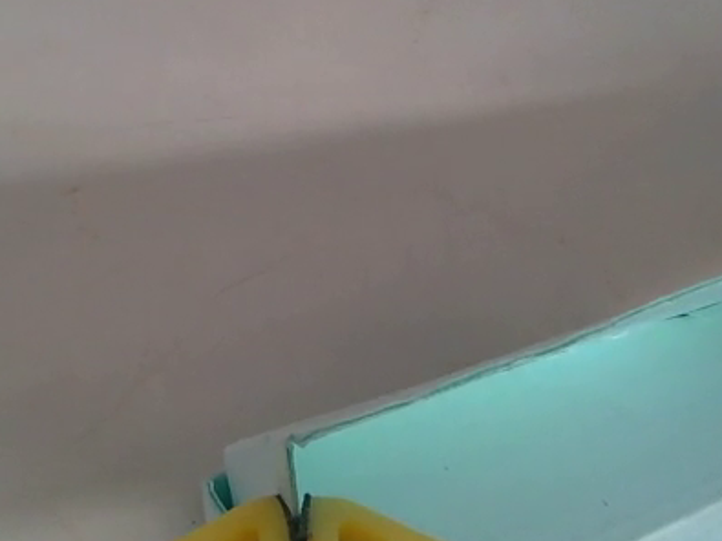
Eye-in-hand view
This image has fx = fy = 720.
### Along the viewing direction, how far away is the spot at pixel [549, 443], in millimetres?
128

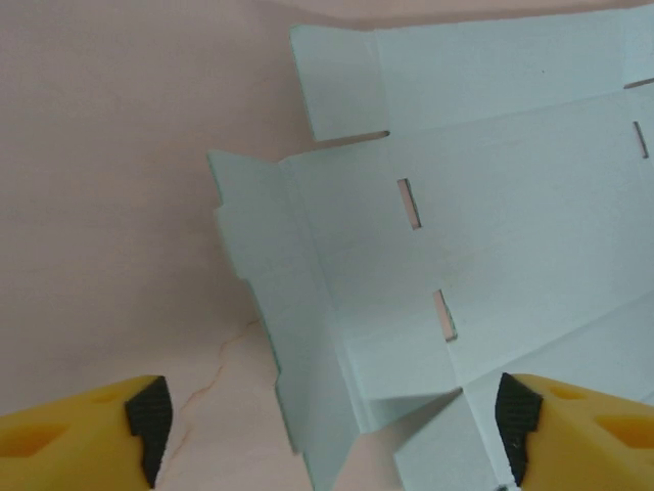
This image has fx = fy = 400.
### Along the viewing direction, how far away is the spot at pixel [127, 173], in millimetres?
125

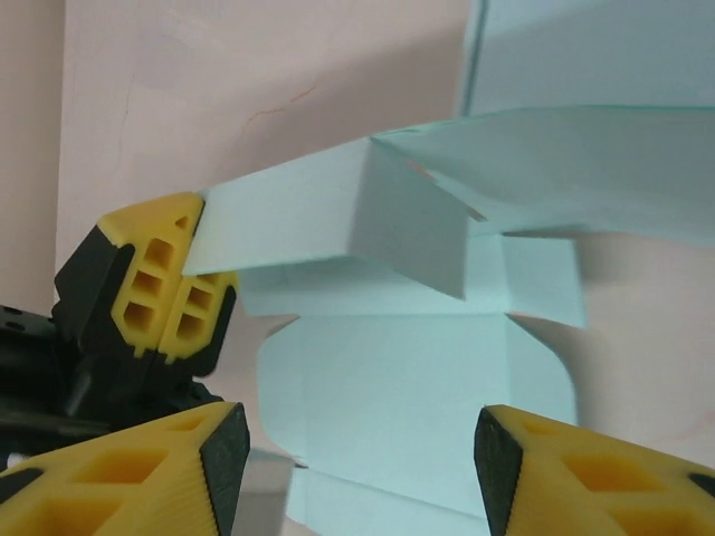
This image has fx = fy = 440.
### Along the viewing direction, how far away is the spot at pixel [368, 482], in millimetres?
262

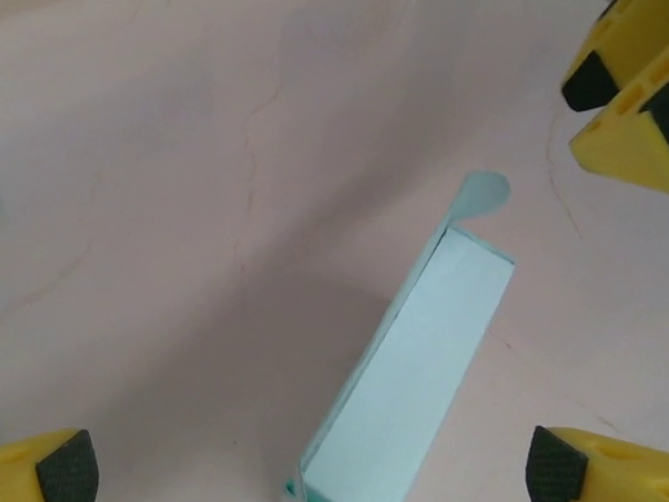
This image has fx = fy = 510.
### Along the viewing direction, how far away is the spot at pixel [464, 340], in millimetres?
232

